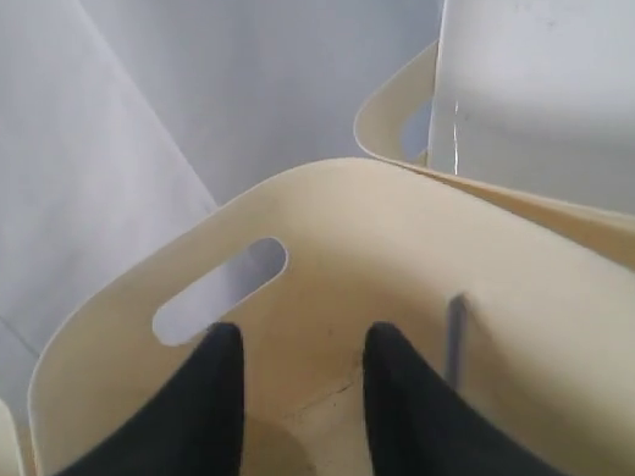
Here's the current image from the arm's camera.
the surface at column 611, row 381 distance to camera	0.217 metres
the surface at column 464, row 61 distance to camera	0.337 metres
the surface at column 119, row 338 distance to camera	0.280 metres
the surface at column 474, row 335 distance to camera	0.290 metres
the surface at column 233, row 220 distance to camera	0.305 metres
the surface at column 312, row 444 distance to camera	0.350 metres
